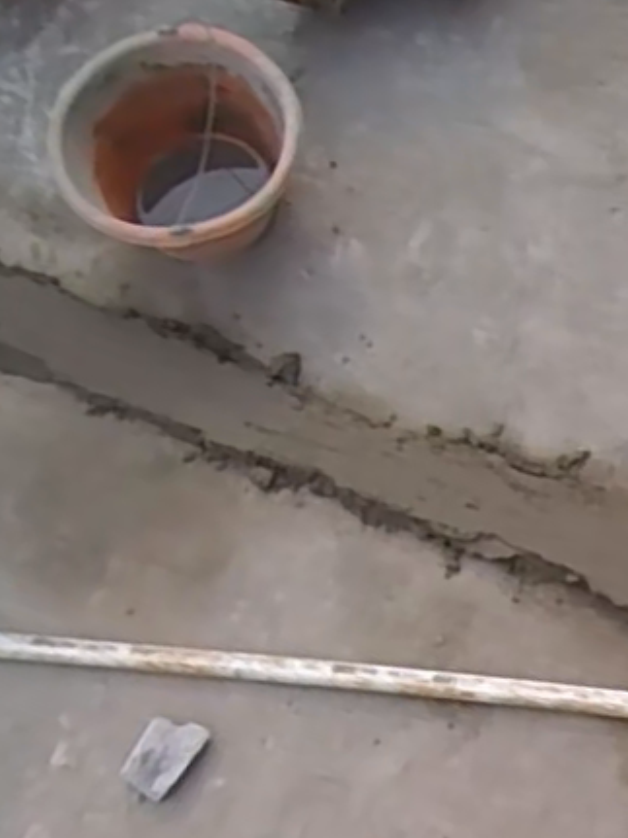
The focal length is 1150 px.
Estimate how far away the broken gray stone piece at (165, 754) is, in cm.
118.5
